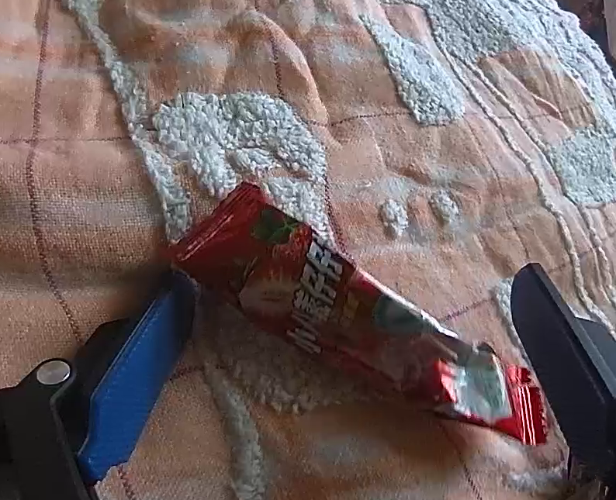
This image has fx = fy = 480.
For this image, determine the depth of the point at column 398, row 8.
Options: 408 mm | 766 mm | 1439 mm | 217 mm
217 mm
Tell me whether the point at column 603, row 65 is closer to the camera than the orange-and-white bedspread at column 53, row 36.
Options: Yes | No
No
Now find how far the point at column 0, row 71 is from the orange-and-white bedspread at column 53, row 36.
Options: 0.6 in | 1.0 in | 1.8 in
1.0 in
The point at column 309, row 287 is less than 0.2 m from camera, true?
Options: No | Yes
Yes
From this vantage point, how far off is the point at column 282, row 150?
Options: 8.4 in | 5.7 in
5.7 in
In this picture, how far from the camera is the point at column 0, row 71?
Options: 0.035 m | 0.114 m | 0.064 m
0.114 m
